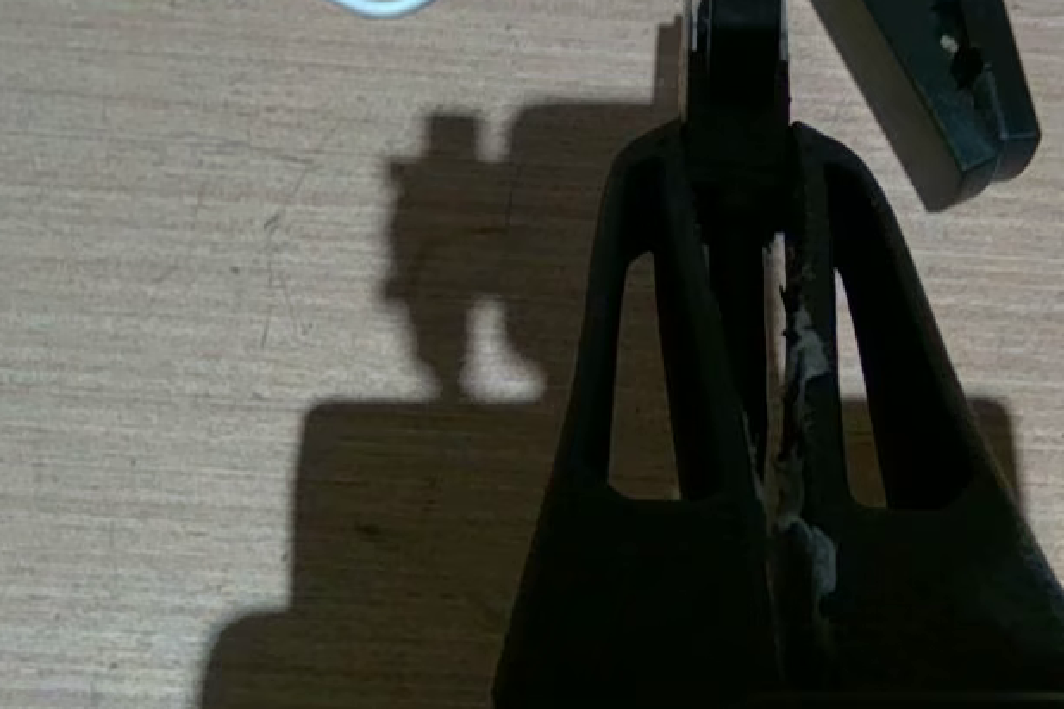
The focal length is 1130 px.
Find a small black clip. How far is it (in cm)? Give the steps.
Location: (916, 40)
Endpoints: (847, 66), (1010, 19)
Apparent size = sqrt((1010 - 847)^2 + (66 - 19)^2) = 170 px
True size ≈ 2.8 cm
Distance = focal length * true size / apparent size = 1130 * 2.8 / 170 = 18.6 cm
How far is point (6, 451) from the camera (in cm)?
17.2
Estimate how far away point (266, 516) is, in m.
0.170
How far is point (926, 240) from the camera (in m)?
0.197
